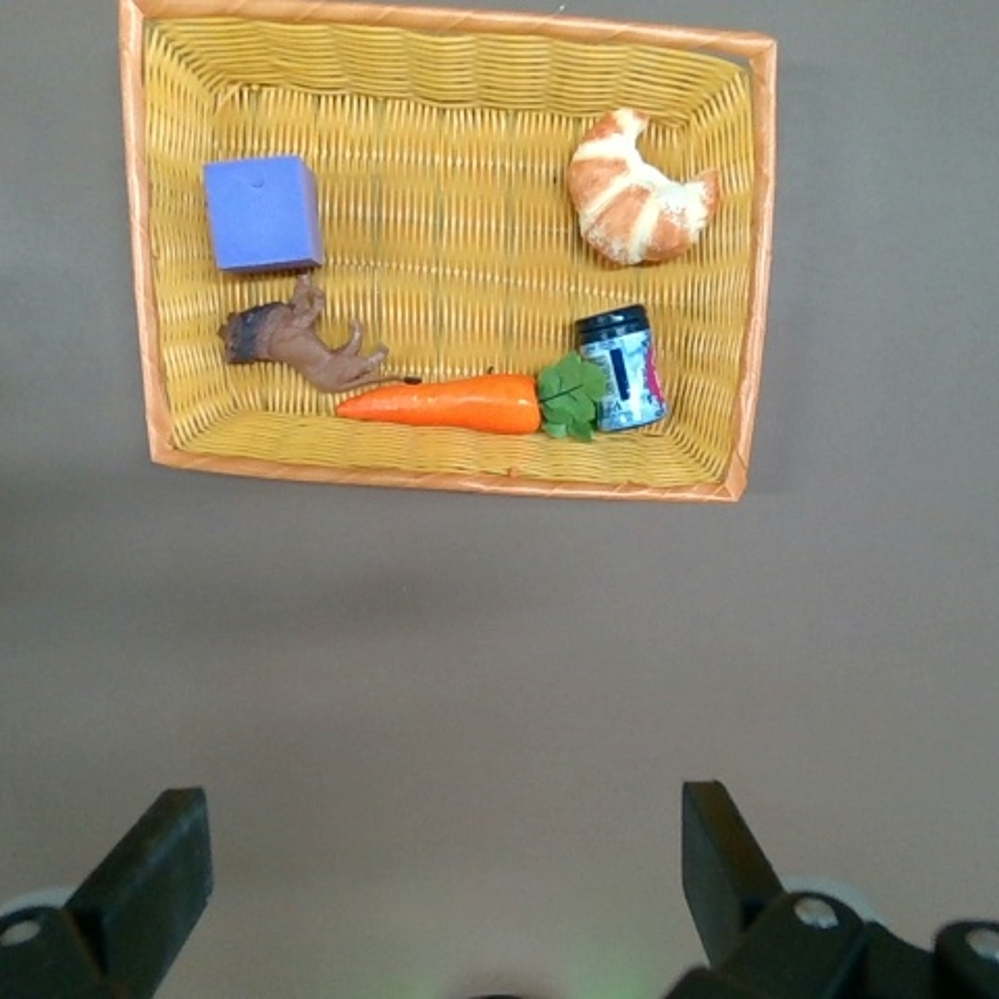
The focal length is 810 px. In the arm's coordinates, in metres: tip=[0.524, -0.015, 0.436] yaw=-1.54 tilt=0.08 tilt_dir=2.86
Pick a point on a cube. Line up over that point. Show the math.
Cube: at (259, 198)
Where the gripper would land: (493, 485)
Offset right in the picture ≈ -0.141 m
Offset up in the picture ≈ 0.182 m
Picture right, in the arm's axes = (cos(yaw), sin(yaw)) = (cos(-1.54), sin(-1.54)) = (0.031, -1.000)
Picture up, in the arm's axes = (-sin(yaw), cos(yaw)) = (1.000, 0.031)
Move = offset right · picture right + offset up · picture up = -0.141 · (0.031, -1.000) + 0.182 · (1.000, 0.031) = (0.178, 0.147) m
Goal = tip + move = (0.524, -0.015) + (0.178, 0.147) = (0.702, 0.132) m
Length of the move = √(0.178² + 0.147²) = 0.231 m
Lined up before moving (within 0.02 m)? 0.231 ≥ 0.02, so no
